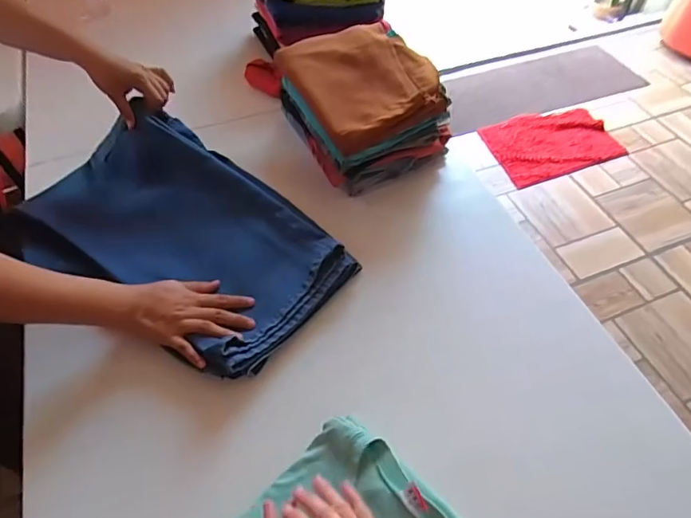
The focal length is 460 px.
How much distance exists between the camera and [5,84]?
1.04 meters

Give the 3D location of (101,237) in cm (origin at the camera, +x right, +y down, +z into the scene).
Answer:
(-36.7, -3.2, 69.4)

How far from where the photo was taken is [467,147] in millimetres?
1922

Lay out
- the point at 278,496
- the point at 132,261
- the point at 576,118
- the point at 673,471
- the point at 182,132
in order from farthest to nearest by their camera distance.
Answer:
the point at 576,118
the point at 182,132
the point at 132,261
the point at 673,471
the point at 278,496

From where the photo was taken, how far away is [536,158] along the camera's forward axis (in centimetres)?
186.6

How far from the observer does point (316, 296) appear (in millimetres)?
634

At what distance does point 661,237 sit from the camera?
1.70 m

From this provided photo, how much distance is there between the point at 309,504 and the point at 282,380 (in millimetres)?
249

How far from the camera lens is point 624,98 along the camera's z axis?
2.08 m

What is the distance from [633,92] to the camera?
6.942 ft

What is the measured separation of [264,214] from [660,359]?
1.33 m

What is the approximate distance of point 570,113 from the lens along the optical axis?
6.728ft

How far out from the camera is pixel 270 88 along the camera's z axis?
96.1cm

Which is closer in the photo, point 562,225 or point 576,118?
point 562,225

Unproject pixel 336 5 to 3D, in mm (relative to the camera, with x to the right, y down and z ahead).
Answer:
(-18, -503, 914)

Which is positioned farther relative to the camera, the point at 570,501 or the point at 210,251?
the point at 210,251

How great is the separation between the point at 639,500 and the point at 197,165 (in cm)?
75.4

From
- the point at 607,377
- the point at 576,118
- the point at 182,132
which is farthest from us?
the point at 576,118

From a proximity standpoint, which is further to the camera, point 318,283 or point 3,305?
point 318,283

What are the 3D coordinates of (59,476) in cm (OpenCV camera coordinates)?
(-32.5, 24.7, 52.4)

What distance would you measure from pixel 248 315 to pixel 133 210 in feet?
0.87

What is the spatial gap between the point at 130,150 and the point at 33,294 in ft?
1.05

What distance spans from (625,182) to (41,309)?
195.6cm
